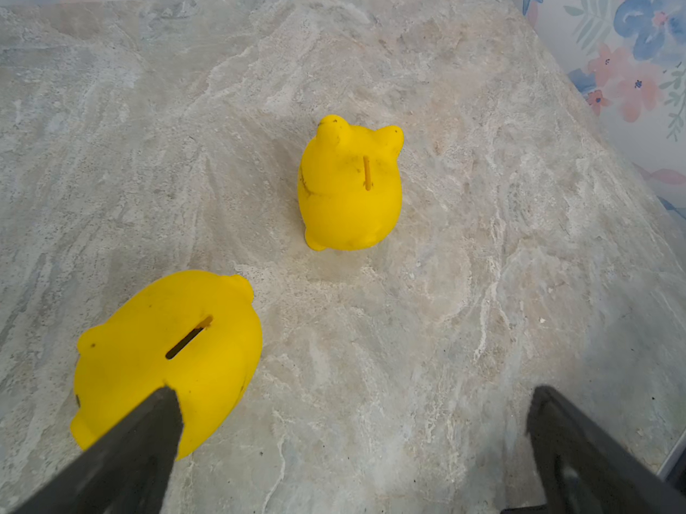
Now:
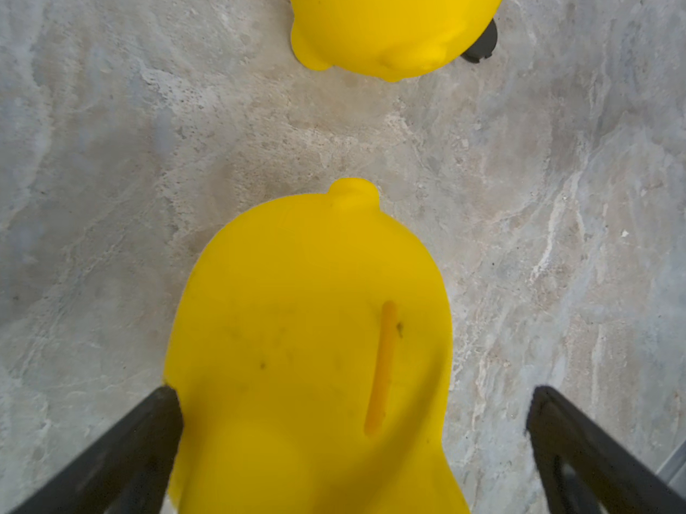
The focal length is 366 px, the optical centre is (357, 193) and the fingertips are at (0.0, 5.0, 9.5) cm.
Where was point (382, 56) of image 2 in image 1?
[349, 242]
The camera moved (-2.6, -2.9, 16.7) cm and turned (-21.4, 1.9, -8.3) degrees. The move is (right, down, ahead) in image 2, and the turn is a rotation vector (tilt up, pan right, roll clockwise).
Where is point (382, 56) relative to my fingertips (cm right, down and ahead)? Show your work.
In image 1: (349, 242)
Lens distortion: small, but non-square pixels can throw off triangulation
Depth by eye ≈ 15.0 cm
Right of the camera ≈ 1.0 cm
Down from the camera ≈ -5.3 cm
From the fingertips = (right, down, depth) - fingertips = (1.0, -5.3, 15.0) - (0.0, 5.0, 9.5) = (1.0, -10.3, 5.5) cm
Between the fingers? no
